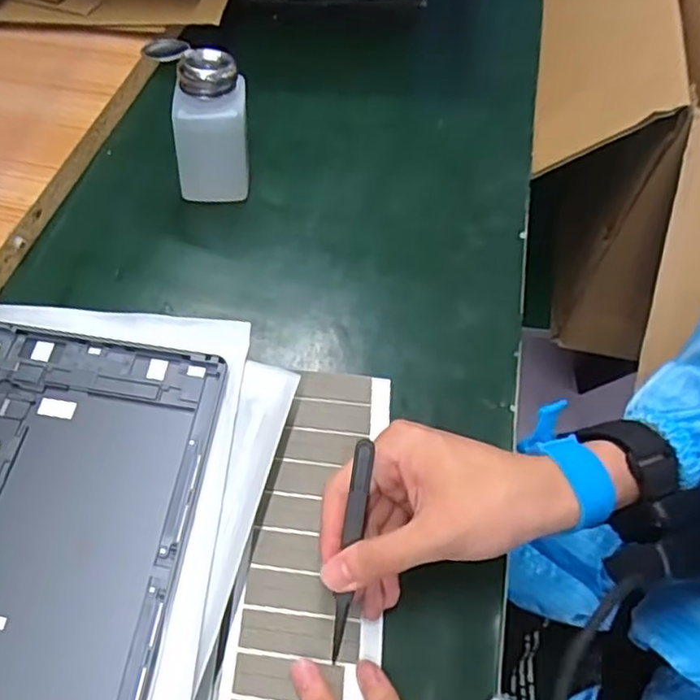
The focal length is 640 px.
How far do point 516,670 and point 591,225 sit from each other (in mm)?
468

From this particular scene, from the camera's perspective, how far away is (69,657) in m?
0.279

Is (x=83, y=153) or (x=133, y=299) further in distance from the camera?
(x=83, y=153)

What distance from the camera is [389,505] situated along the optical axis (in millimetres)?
351

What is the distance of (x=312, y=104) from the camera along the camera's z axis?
578 millimetres

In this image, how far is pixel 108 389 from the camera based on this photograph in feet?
1.164

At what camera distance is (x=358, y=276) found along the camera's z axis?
0.473 m

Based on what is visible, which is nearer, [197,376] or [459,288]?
[197,376]

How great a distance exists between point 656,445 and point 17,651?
1.087ft

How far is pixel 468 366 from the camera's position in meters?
0.440

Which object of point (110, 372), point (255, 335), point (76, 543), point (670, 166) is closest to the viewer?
point (76, 543)

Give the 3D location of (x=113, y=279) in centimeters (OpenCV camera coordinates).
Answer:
(-17.4, -5.2, 44.7)

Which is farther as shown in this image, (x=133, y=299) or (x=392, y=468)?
(x=133, y=299)

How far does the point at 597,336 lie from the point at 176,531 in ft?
1.776

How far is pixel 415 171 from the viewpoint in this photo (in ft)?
1.788

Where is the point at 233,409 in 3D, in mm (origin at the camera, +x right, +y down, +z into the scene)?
(-68, 34, 360)

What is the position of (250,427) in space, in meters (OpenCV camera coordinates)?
(-0.057, 0.044, 0.356)

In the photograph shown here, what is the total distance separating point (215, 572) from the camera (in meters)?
0.318

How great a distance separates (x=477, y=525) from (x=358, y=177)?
32.2cm

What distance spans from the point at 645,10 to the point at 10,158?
621 millimetres

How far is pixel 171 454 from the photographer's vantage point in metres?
0.337

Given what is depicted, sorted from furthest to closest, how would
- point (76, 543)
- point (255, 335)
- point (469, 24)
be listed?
1. point (469, 24)
2. point (255, 335)
3. point (76, 543)

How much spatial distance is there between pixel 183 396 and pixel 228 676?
15.1 centimetres
